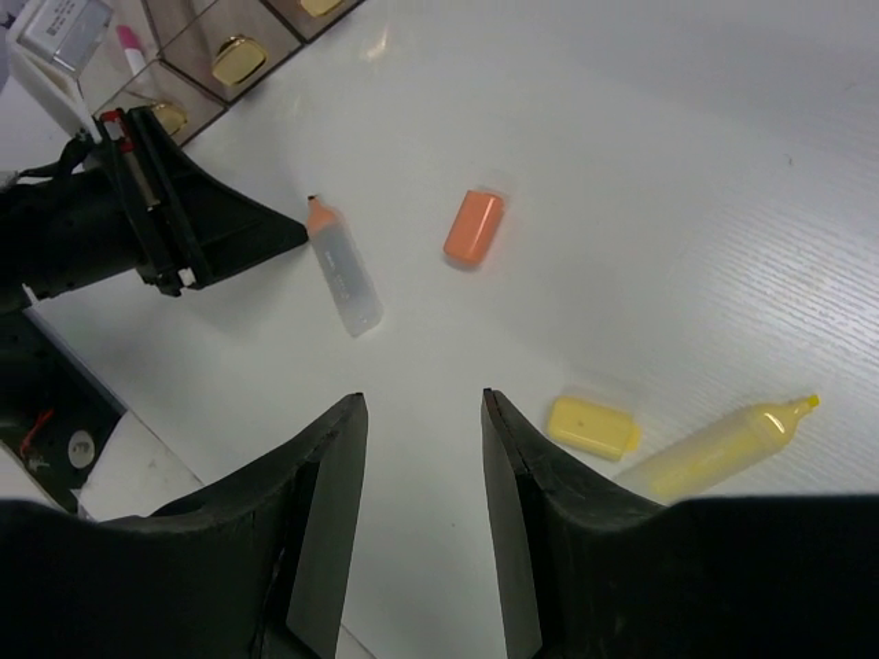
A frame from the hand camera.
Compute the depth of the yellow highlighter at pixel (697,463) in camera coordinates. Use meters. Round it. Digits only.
0.25
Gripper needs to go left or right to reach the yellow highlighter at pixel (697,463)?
right
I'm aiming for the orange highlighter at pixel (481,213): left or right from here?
right
